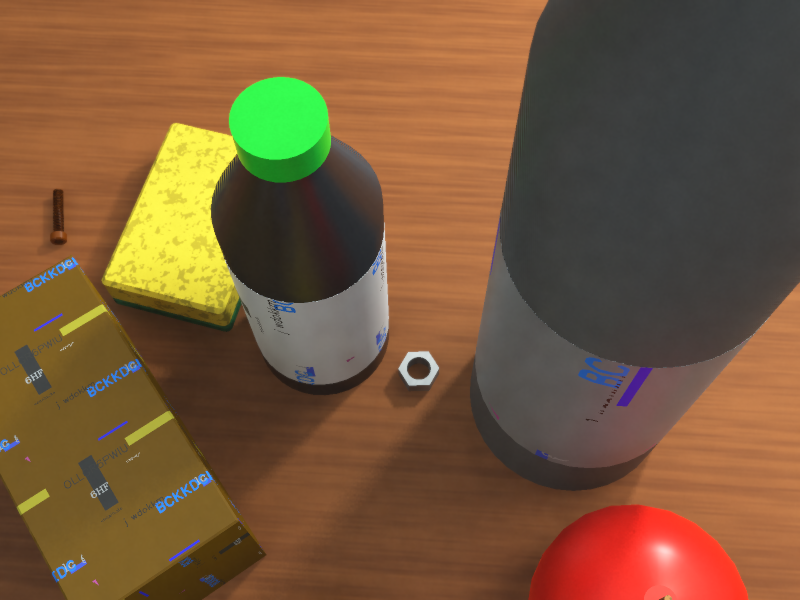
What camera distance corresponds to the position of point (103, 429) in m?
0.35

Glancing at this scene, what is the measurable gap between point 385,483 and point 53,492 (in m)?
0.14

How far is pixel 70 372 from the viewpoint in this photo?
0.36 metres

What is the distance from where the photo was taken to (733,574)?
340mm

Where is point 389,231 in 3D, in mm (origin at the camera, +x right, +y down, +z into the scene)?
(-5, -34, 468)

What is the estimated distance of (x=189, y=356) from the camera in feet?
1.45

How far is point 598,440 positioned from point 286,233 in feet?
0.44

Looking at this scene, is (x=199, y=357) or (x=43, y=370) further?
(x=199, y=357)

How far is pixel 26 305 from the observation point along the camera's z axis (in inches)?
14.64

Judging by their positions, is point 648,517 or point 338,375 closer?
point 648,517

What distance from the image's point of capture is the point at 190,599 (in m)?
0.38

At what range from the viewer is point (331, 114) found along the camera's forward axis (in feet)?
1.63

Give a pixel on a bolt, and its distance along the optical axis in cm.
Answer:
(58, 219), 46.5 cm

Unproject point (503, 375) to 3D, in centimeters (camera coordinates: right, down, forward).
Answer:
(3.7, 2.7, 34.2)

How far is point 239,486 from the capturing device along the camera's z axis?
416 mm

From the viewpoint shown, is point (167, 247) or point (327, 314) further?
point (167, 247)

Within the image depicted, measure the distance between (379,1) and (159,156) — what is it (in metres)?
0.16

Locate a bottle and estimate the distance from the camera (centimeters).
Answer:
(303, 239), 31.3 centimeters

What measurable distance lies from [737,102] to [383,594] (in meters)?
0.28
